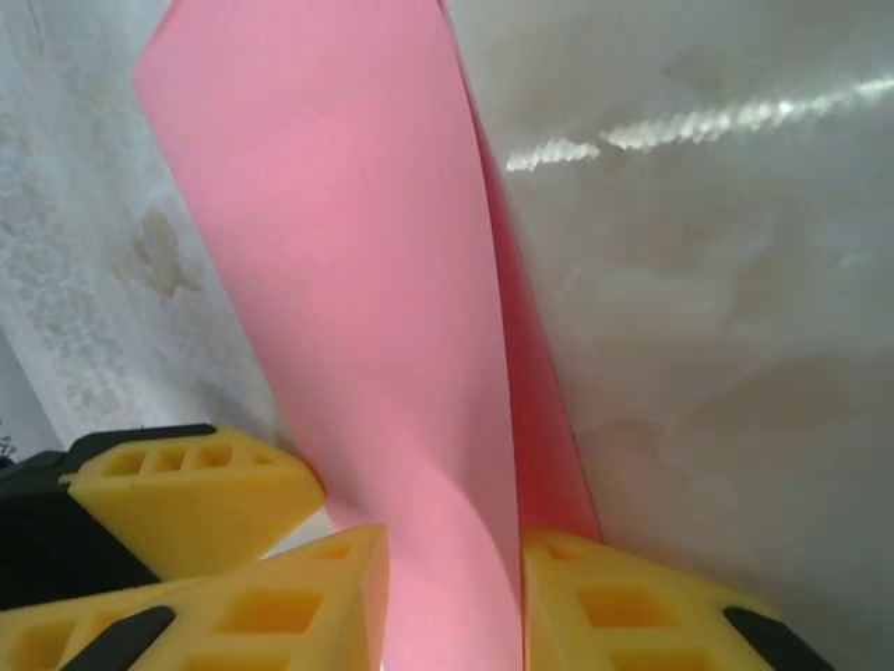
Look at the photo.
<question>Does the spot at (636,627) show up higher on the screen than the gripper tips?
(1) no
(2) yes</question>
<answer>1</answer>
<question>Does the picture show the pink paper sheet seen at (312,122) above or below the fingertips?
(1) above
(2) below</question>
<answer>1</answer>
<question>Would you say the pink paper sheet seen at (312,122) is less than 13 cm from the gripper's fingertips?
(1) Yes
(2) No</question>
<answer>1</answer>
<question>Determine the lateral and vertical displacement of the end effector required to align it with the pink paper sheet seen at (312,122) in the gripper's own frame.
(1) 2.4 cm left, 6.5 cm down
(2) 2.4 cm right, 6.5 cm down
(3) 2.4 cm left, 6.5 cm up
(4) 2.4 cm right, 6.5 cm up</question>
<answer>3</answer>
